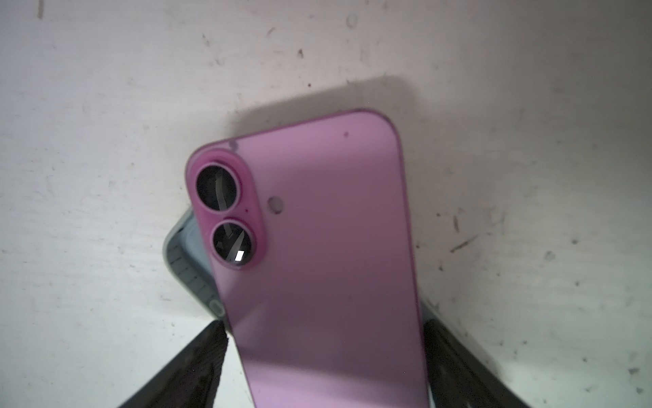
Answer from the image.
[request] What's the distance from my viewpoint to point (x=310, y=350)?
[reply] approximately 0.083 m
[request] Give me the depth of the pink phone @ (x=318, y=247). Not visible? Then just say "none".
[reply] approximately 0.074 m
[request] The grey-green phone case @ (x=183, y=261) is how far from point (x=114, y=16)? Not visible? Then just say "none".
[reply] approximately 0.094 m
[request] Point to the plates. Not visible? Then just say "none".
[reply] none
